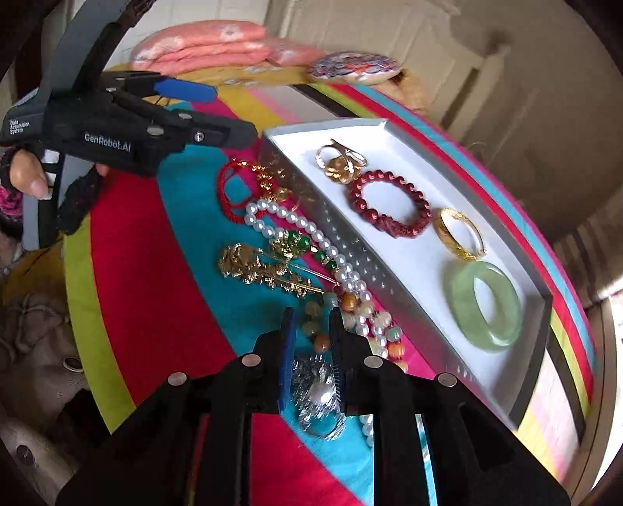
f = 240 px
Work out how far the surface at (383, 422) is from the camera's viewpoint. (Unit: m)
Maybe 0.050 metres.

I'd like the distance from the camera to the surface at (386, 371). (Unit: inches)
It's about 2.8 inches away.

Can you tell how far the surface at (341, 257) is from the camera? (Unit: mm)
About 151 millimetres.

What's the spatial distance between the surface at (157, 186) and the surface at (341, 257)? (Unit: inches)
The distance is about 6.1 inches.

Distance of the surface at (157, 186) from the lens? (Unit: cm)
15.9 centimetres or so.

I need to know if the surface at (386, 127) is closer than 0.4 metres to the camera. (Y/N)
Y.

